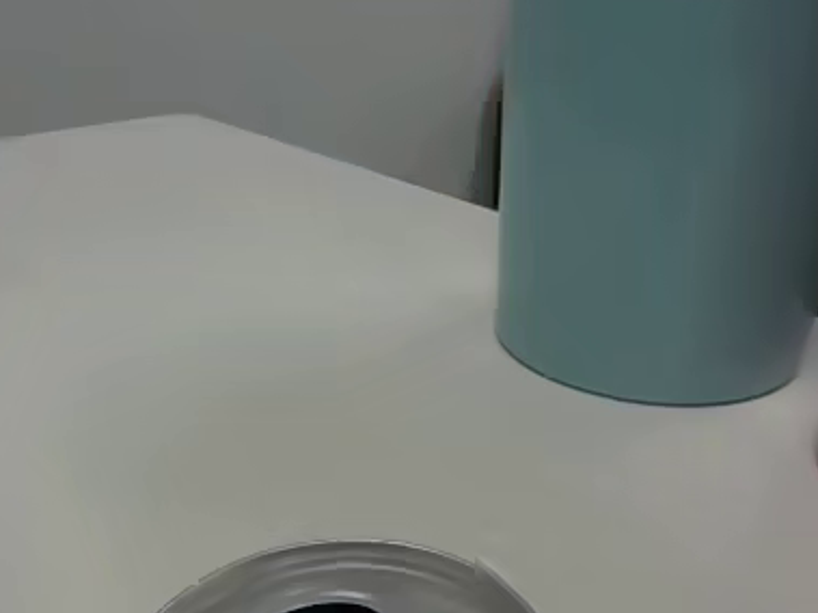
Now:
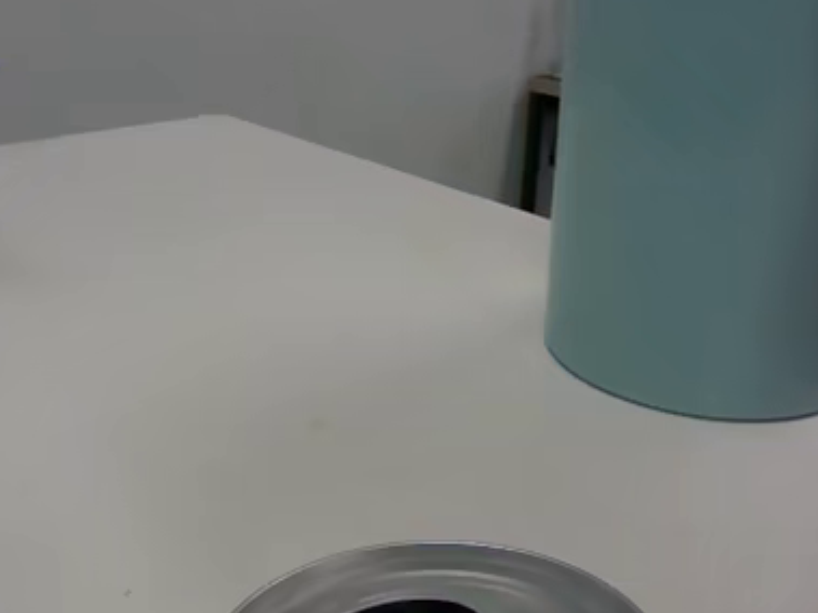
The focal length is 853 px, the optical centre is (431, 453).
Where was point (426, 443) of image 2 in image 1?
[376, 430]
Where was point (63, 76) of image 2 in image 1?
[31, 76]
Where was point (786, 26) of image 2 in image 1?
[709, 26]
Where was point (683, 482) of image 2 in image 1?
[621, 464]
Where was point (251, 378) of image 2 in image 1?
[208, 371]
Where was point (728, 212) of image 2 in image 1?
[661, 204]
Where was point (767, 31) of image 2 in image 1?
[690, 30]
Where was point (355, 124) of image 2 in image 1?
[325, 121]
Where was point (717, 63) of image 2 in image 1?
[645, 61]
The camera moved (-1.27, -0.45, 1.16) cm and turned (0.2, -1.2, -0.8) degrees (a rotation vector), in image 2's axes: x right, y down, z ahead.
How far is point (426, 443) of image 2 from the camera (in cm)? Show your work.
Same point in image 1: (376, 430)
Lens distortion: small
With the camera's turn undone = (376, 430) rotated by (-0.2, 1.2, 0.8) degrees = (394, 432)
Parallax in x = 394 - 426 = -32 px
Pixels from centre = 394 - 431 = -37 px
Depth = (focal length * move right - pixels from centre * move ahead) / parallax = (853 * (-1.27) - (-37) * 1.16) / (-32) = (-1083.31 - (-42.92)) / (-32) = -1040.39 / (-32) = 32.5 cm
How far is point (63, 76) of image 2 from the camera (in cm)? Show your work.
Same point in image 1: (31, 76)
Lens distortion: small
With the camera's turn undone = (31, 76) rotated by (-0.2, 1.2, 0.8) degrees = (58, 78)
Parallax in x = 58 - 63 = -5 px, too small to triangulate
Estimated depth ≈ 119.8 cm
